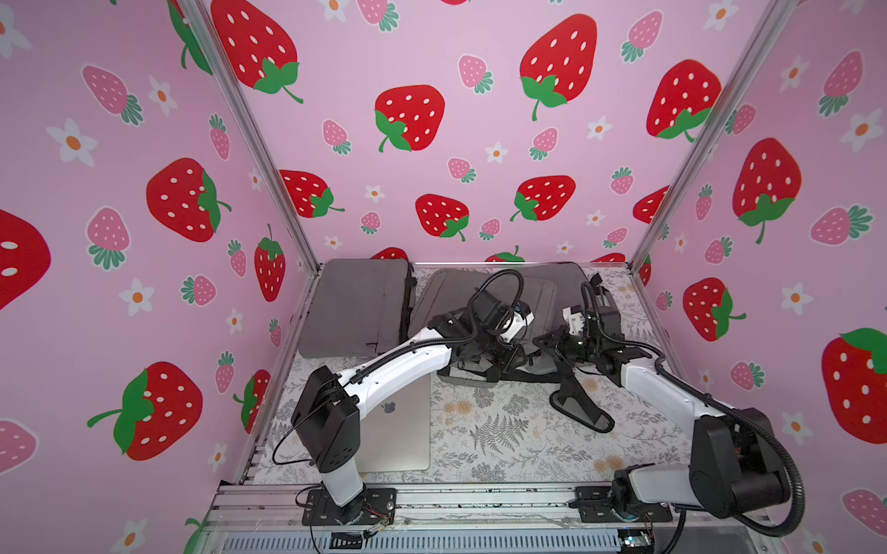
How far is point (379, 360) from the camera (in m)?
0.508
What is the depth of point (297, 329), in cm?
111.3
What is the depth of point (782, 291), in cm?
69.7
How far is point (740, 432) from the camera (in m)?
0.474
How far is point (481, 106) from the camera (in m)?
0.858
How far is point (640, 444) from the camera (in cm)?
84.3
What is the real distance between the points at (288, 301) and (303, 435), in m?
0.839
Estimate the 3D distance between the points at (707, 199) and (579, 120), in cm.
41.3
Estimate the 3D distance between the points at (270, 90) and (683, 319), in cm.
127.3
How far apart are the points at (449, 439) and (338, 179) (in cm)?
80.4
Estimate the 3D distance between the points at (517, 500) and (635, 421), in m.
0.375
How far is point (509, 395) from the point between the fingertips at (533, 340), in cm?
17.4
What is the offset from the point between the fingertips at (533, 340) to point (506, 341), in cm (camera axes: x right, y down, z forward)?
-9.4, -1.9, -17.0
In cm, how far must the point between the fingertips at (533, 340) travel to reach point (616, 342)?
22.2
